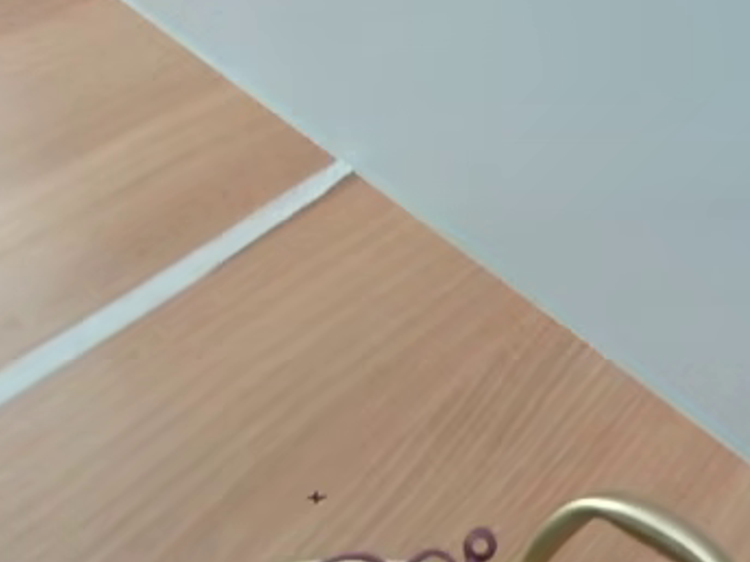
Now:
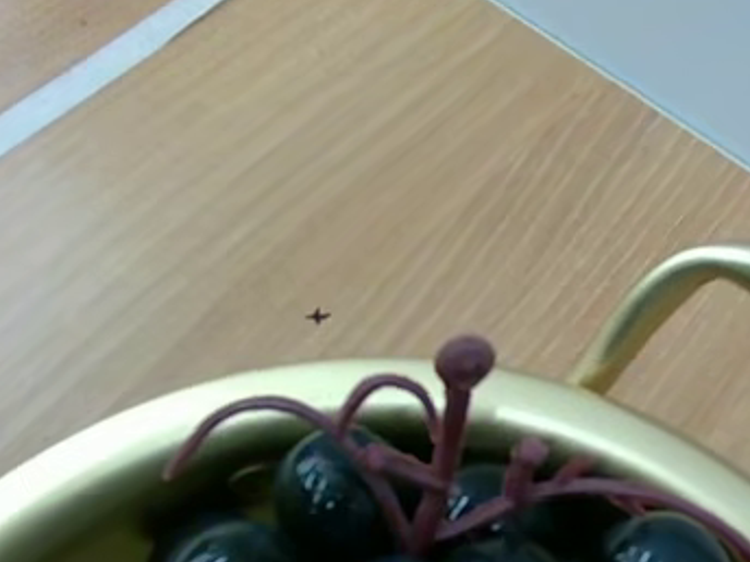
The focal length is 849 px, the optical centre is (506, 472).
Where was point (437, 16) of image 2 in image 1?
[419, 261]
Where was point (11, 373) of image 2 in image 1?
[73, 534]
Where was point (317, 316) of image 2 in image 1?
[315, 497]
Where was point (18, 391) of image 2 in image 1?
[77, 548]
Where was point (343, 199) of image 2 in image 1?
[340, 404]
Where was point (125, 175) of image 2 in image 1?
[170, 378]
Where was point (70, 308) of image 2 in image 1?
[122, 483]
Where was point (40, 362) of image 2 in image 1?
[96, 526]
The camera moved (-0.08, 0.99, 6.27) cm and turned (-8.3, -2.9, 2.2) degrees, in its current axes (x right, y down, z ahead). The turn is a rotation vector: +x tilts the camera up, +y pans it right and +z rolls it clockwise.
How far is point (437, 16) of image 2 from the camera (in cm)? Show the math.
Same point in image 1: (419, 261)
Lens distortion: small
Without the rotation = (419, 261) rotated by (8.3, 2.9, -2.2) degrees = (448, 129)
Parallax in y = 129 - 16 = 113 px
Pixels from centre = 129 - 472 = -343 px
Depth = (focal length × move down - pixels from centre × move ahead) / parallax = (849 × 0.99 - (-343) × 6.27) / 113 = (840.51 - (-2150.61)) / 113 = 2991.12 / 113 = 26.5 cm
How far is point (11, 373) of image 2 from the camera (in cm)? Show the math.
Same point in image 1: (73, 534)
Lens distortion: small
Without the rotation = (73, 534) rotated by (8.3, 2.9, -2.2) degrees = (127, 426)
Parallax in x = 127 - 11 = 116 px
Pixels from centre = 127 - 506 = -379 px
Depth = (focal length × move right - pixels from centre × move ahead) / parallax = (849 × (-0.08) - (-379) × 6.27) / 116 = (-67.92 - (-2376.33)) / 116 = 2308.41 / 116 = 19.9 cm
